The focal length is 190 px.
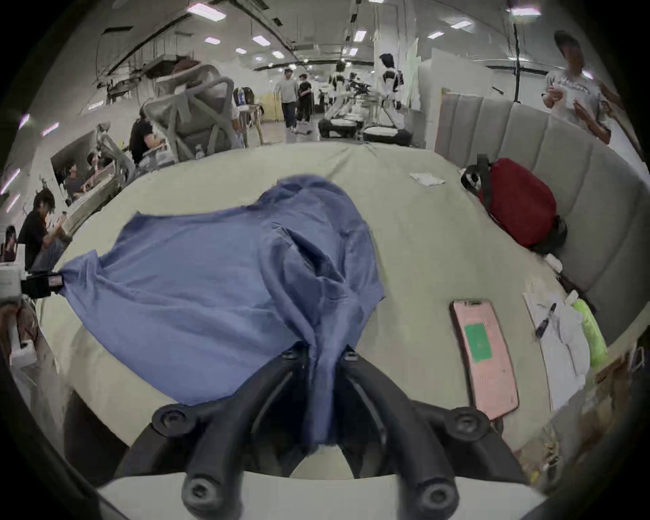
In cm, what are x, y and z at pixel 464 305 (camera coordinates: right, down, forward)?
(18.6, 6.0, 20.8)

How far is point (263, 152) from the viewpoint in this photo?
761 millimetres

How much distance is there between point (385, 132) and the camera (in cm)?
225.0

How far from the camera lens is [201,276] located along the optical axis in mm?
221

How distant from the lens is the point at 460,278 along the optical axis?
0.246 m

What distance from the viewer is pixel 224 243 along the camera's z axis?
0.875 ft

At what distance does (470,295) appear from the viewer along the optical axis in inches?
8.83

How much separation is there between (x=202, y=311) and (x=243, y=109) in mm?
1419

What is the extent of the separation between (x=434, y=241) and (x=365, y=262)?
6.38 inches

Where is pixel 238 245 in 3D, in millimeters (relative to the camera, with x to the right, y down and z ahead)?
(-126, -22, 262)

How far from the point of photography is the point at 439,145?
749mm

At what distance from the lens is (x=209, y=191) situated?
0.476m

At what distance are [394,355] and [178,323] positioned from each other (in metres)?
0.229

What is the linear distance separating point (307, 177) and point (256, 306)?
0.293 meters

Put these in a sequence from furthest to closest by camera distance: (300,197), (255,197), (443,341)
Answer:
(255,197), (300,197), (443,341)

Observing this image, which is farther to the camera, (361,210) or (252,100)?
(252,100)

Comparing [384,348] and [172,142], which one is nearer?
[384,348]

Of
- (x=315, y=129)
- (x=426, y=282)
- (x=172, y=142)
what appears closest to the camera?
(x=426, y=282)

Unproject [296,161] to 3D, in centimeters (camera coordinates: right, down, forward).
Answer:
(-10.1, -34.2, 61.1)

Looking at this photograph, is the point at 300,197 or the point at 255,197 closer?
the point at 300,197

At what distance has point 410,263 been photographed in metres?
0.270

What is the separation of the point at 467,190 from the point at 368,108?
353.2 cm

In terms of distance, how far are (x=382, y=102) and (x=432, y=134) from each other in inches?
34.69
